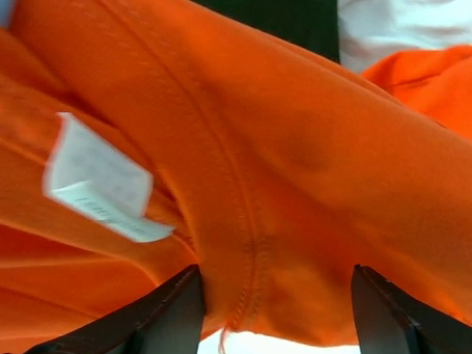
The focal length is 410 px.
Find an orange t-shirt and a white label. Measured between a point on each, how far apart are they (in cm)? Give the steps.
Orange t-shirt: at (462, 183), depth ~ 11.6 cm
White label: at (90, 178), depth ~ 8.5 cm
Difference across the image ~ 9.2 cm
Depth difference = 11.6 - 8.5 = 3.1 cm
Distance = sqrt(difference across the image**2 + depth difference**2) = sqrt(9.2**2 + 3.1**2) = 9.7 cm
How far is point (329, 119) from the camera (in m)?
0.107
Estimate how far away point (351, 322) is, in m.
0.148
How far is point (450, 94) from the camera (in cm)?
23.6
